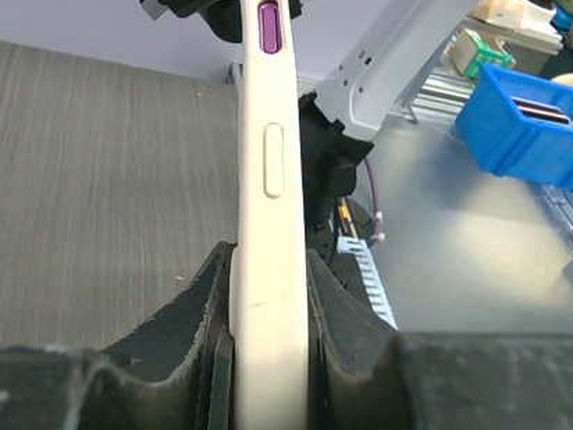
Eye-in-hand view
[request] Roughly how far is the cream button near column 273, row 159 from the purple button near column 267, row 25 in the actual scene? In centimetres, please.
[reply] 3.8
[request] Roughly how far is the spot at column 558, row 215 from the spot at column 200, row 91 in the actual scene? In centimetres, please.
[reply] 57.7
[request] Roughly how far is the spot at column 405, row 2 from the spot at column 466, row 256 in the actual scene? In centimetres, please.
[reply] 35.3
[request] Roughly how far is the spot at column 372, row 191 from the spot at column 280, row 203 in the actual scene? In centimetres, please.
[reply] 62.1
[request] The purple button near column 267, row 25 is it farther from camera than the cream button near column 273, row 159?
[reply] Yes
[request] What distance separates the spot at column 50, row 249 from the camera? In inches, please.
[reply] 19.4
